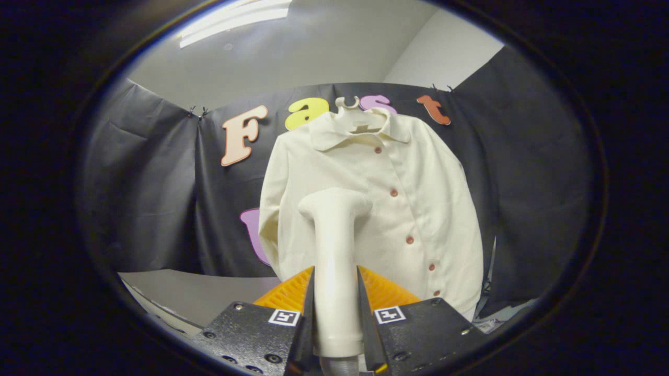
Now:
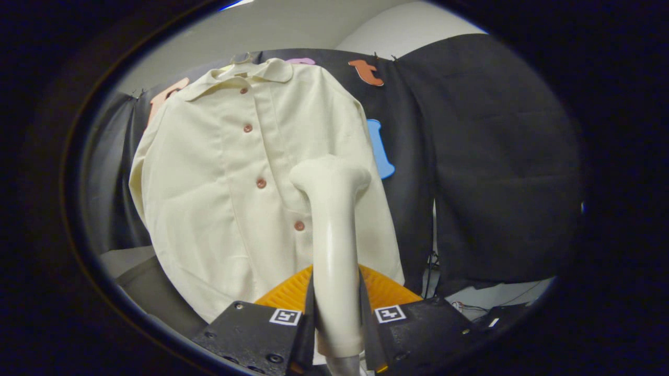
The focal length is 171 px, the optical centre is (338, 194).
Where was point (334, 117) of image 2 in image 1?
[448, 179]
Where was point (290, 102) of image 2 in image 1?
[417, 164]
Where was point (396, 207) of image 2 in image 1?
hidden
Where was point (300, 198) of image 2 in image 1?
[434, 248]
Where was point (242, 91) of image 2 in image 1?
[377, 150]
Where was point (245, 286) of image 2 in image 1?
hidden
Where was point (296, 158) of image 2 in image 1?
[431, 217]
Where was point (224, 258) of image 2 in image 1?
hidden
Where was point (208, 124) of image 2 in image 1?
[354, 182]
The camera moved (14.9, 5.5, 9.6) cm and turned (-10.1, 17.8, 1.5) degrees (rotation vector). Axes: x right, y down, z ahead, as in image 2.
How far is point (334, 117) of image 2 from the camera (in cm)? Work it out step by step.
Same point in image 1: (448, 179)
Lens distortion: too large to triangulate
Depth ≈ 29.2 cm
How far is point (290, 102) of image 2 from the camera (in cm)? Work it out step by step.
Same point in image 1: (417, 164)
Lens distortion: too large to triangulate
Depth ≈ 26.2 cm
